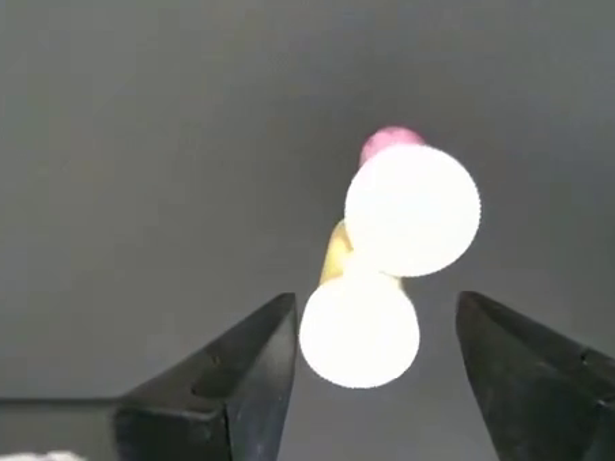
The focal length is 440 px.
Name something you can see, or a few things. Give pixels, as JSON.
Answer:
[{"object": "yellow bottle", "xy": [335, 254]}, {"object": "pink bottle", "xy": [389, 139]}]

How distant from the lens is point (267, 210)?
15.9 centimetres

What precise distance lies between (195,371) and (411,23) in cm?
11.7

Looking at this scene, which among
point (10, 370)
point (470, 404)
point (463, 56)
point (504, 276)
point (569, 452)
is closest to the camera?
point (569, 452)

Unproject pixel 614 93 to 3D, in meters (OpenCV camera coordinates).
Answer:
(0.096, -0.043, 0.131)

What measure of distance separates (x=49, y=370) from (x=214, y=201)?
0.365ft

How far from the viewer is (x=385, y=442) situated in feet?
0.617

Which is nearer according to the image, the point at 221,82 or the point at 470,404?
the point at 221,82

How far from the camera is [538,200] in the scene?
0.476 ft

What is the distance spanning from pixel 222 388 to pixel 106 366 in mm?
154

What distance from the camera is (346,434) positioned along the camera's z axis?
0.189 m

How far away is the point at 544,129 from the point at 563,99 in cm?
1.0

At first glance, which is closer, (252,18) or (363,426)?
(252,18)

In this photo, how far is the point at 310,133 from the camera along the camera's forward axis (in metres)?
0.147

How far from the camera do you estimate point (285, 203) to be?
15.7 centimetres

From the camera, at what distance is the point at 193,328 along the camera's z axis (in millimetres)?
180

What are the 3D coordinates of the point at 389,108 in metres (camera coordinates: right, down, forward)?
(0.027, -0.040, 0.142)

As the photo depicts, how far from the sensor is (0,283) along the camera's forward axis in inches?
7.20
